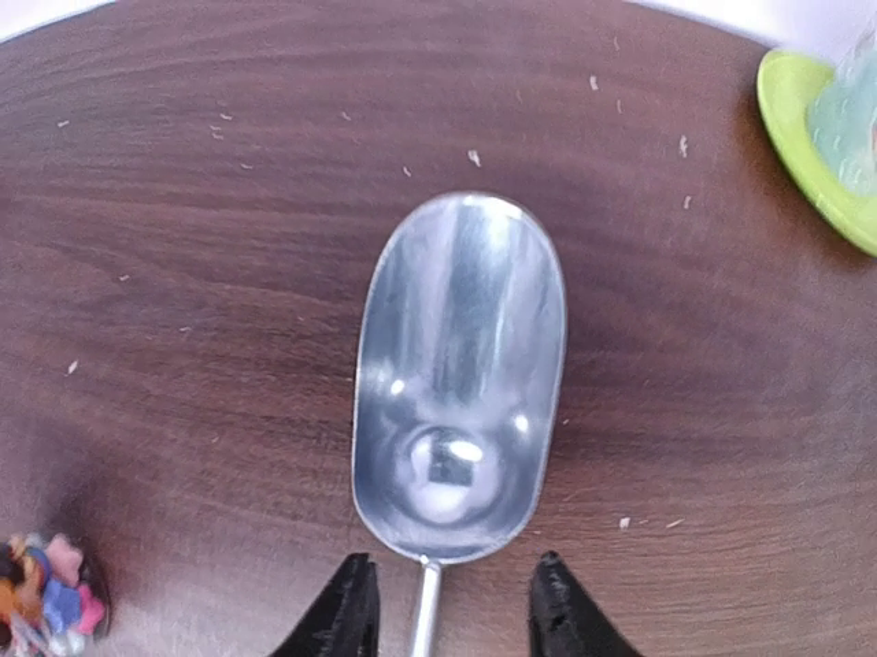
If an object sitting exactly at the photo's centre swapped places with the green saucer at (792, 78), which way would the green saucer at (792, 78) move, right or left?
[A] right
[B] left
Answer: B
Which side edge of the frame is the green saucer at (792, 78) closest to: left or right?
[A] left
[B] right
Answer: B
